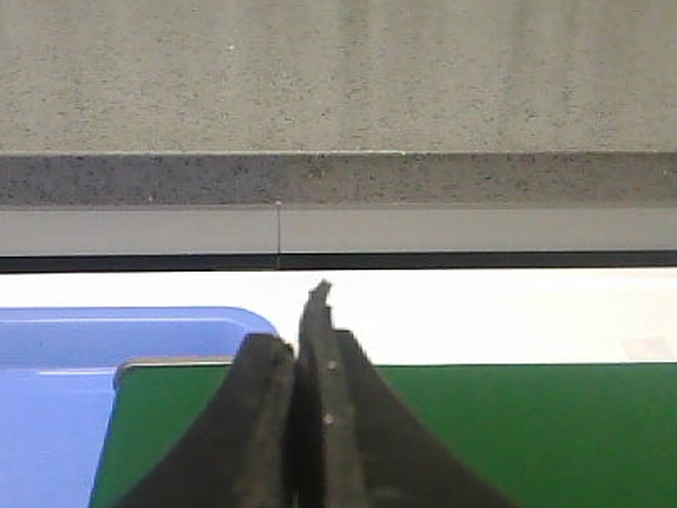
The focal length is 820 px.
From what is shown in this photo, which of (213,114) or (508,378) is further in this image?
(213,114)

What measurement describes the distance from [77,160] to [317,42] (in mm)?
270

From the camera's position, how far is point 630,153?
1.789 feet

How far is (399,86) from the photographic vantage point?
2.064ft

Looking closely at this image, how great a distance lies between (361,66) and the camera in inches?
26.14

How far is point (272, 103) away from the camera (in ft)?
1.948

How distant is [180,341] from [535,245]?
0.264 m

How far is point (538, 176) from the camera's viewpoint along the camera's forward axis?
551 mm

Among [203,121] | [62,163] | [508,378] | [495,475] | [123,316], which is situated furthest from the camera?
[203,121]

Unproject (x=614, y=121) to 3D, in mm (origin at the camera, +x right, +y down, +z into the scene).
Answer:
(192, -93, 583)

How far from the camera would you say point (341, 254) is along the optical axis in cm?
59.1

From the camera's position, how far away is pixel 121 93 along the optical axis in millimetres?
602

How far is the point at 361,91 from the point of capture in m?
0.620

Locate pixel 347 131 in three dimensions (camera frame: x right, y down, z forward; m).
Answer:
(0.006, -0.084, 0.558)

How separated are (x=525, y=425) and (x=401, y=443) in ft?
1.002

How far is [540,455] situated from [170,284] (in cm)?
29.3

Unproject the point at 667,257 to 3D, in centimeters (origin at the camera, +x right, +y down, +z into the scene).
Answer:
(23.6, 0.2, 60.8)

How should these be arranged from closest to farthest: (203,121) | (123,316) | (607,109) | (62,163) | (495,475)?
(495,475) < (123,316) < (62,163) < (203,121) < (607,109)

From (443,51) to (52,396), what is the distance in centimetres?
42.6

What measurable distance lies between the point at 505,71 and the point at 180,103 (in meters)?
0.262

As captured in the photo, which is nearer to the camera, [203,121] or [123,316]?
[123,316]

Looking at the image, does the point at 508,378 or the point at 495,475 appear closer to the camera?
the point at 495,475

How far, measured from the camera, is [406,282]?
581 mm
